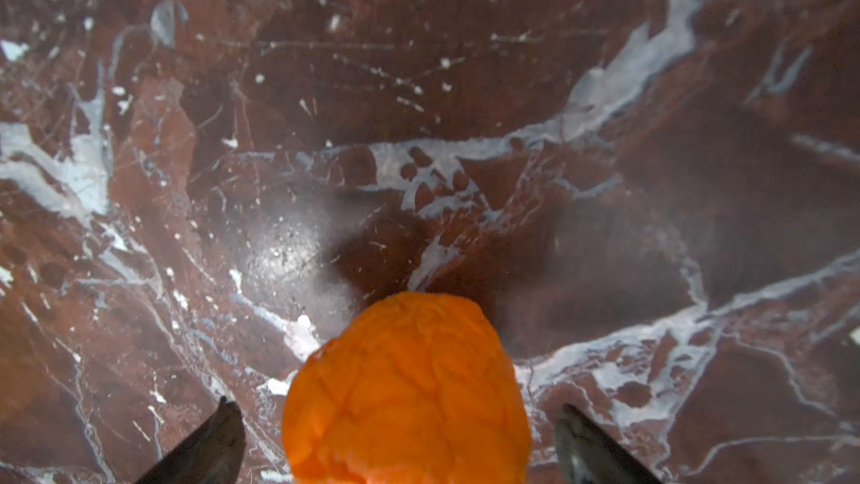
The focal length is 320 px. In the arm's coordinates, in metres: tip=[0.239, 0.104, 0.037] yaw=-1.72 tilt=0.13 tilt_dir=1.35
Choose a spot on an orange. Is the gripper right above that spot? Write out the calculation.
Orange: at (407, 439)
Spot straight below the gripper: (408, 336)
Offset right in the image ≈ 0.005 m
Offset up in the image ≈ 0.021 m, after correcting for the viewing angle (in raw pixels, the point is below the landing spot)
Image right, in the arm's axes = (cos(yaw), sin(yaw)) = (cos(-1.72), sin(-1.72)) = (-0.149, -0.989)
Image up, in the arm's axes = (-sin(yaw), cos(yaw)) = (0.989, -0.149)
Move = offset right × image right + offset up × image up = 0.005 × (-0.149, -0.989) + 0.021 × (0.989, -0.149) = (0.020, -0.008) m
Goal = tip + move = (0.239, 0.104) + (0.020, -0.008) = (0.259, 0.096) m
Distance to move = √(0.020² + (-0.008)²) = 0.022 m
Lined up (within 0.02 m)? 0.022 ≥ 0.02, so no
